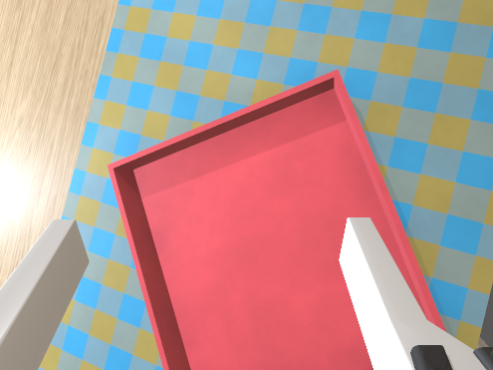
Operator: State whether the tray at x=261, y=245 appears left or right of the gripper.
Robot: Right.
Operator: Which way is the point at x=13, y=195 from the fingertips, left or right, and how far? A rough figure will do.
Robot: Left 0.28 m.
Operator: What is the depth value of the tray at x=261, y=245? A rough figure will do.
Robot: 0.35 m.
